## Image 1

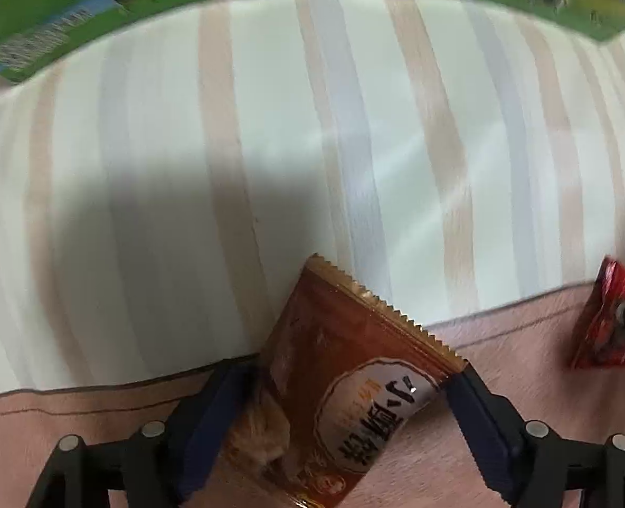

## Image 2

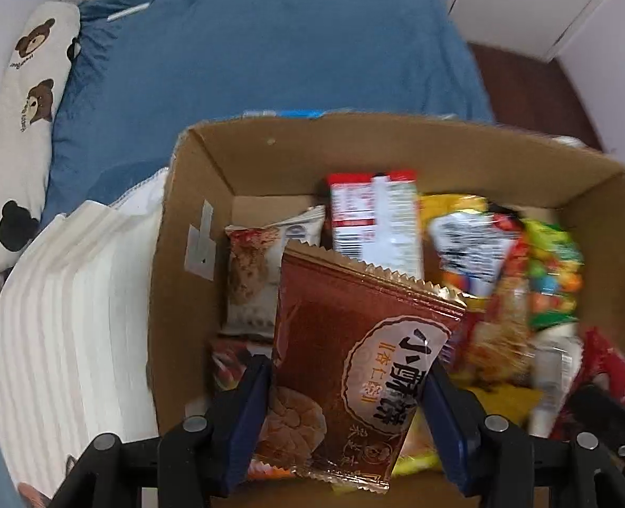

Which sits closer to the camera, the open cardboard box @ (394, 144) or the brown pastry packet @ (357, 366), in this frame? brown pastry packet
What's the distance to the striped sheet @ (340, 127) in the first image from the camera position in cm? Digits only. 11.9
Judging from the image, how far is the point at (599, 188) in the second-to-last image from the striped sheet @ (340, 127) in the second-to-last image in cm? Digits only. 14.9
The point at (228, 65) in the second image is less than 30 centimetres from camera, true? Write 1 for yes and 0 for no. 0
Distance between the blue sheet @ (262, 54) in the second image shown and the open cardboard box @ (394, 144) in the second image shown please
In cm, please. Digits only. 69.5
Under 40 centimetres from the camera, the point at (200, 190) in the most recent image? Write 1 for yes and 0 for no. 1
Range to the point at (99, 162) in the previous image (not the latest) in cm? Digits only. 11.1
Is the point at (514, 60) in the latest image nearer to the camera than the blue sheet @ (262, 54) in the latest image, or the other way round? blue sheet @ (262, 54) in the latest image
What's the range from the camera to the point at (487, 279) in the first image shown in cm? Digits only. 12.8
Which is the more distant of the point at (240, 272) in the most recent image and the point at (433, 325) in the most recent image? point at (240, 272) in the most recent image
